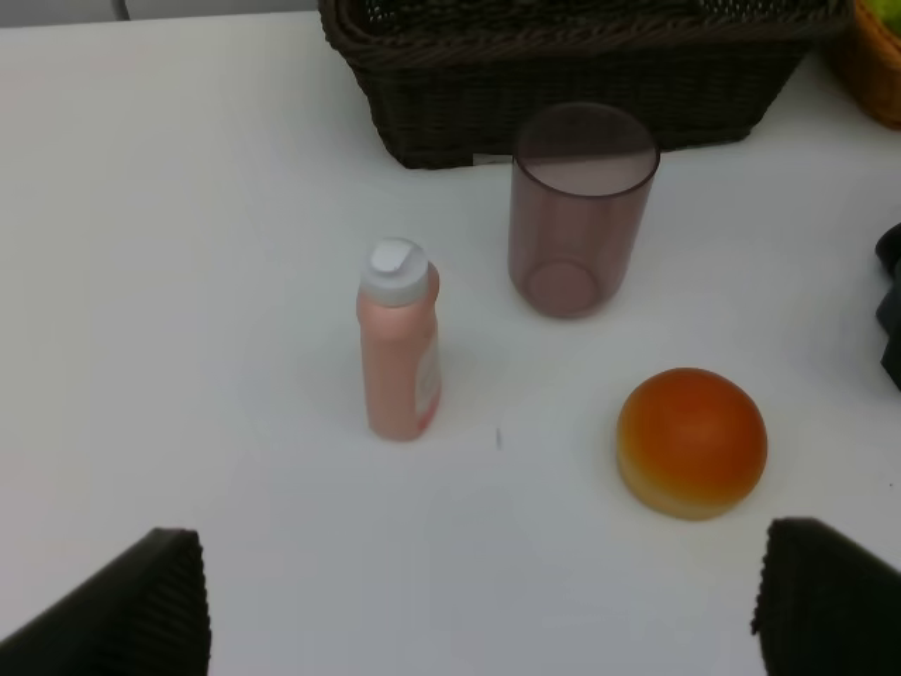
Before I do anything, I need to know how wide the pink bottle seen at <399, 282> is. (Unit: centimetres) 3.3 cm.
